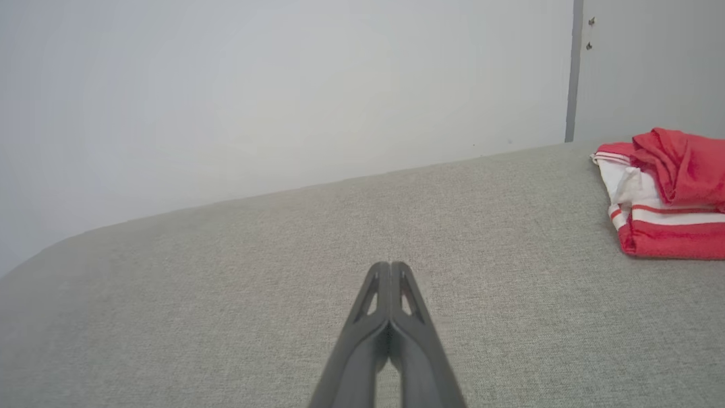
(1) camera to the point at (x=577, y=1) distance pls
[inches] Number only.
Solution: 20.0
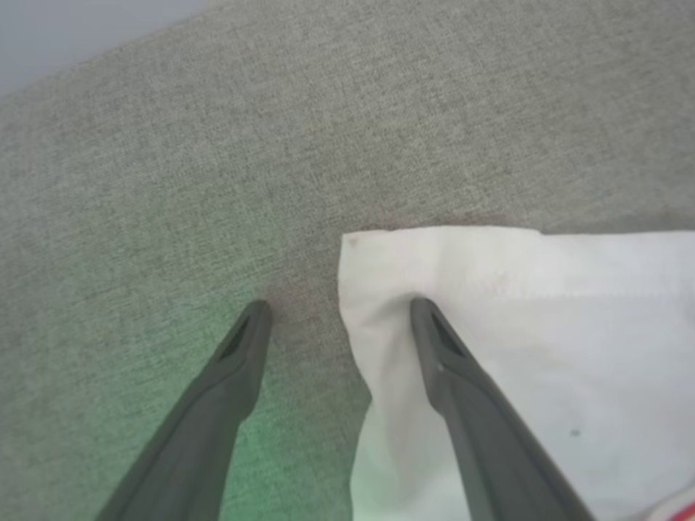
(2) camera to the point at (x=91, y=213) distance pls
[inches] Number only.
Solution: 4.3
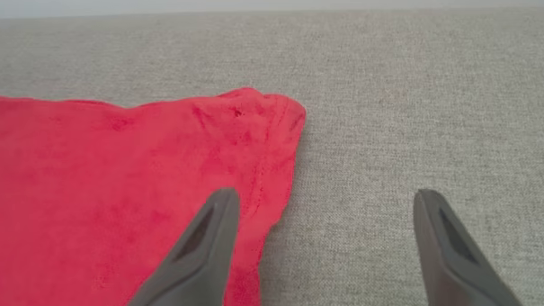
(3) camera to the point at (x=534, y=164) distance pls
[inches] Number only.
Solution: 7.2
